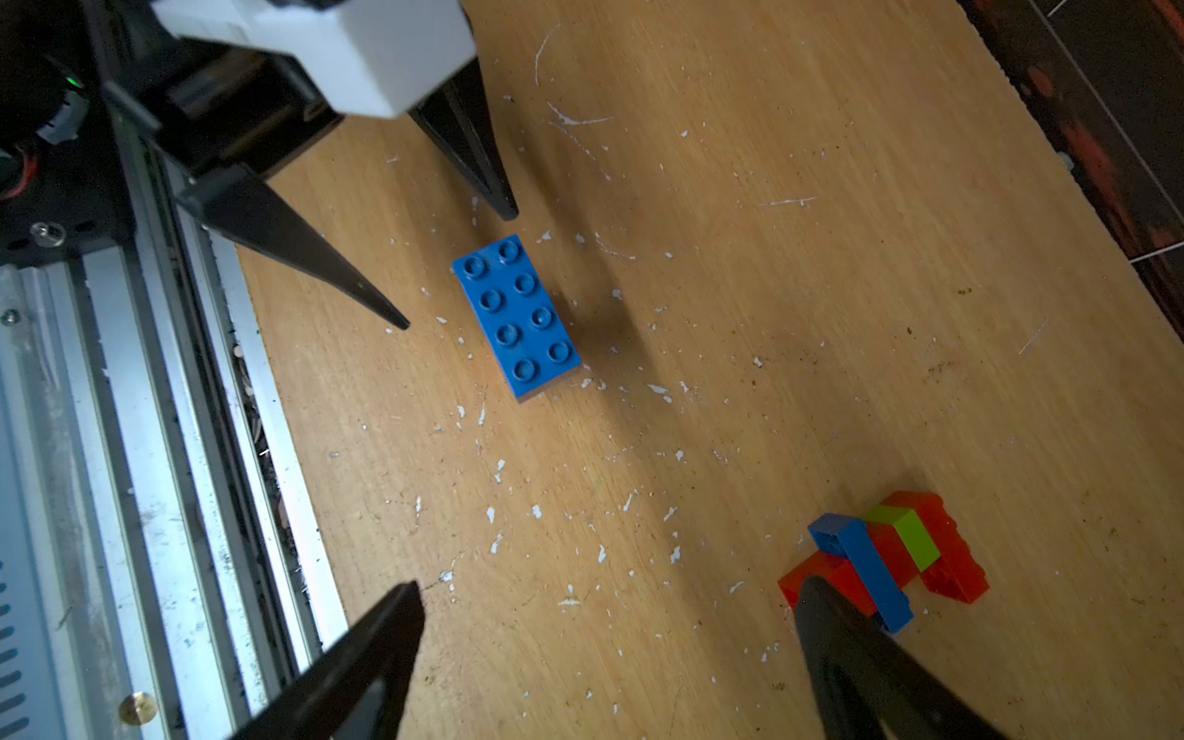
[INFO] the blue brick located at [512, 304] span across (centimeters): 3.1
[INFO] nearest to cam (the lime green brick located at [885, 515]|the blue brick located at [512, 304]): blue brick
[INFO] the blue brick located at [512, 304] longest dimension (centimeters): 6.2
